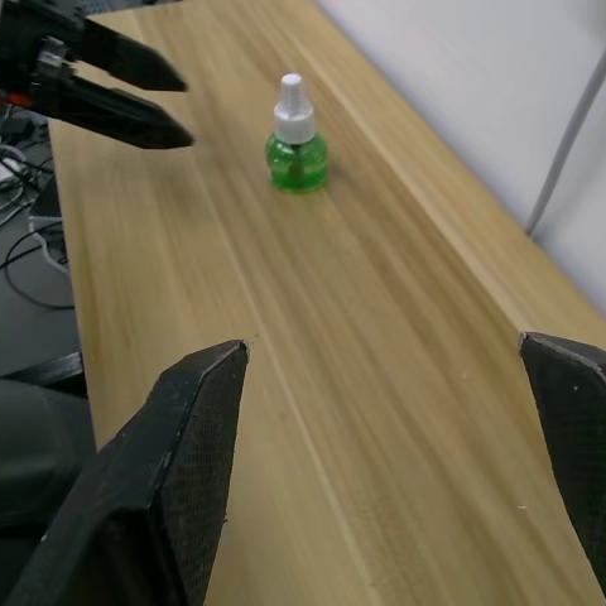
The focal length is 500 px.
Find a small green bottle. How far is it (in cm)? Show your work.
Location: (296, 148)
Edges: (297, 75), (297, 192)
Size in the image = 192 - 75 = 117 px
True size: about 8.2 cm
Depth = focal length * true size / size in the image = 500 * 8.2 / 117 = 35.0 cm
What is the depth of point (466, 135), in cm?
39.8
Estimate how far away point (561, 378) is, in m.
0.09
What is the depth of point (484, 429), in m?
0.26
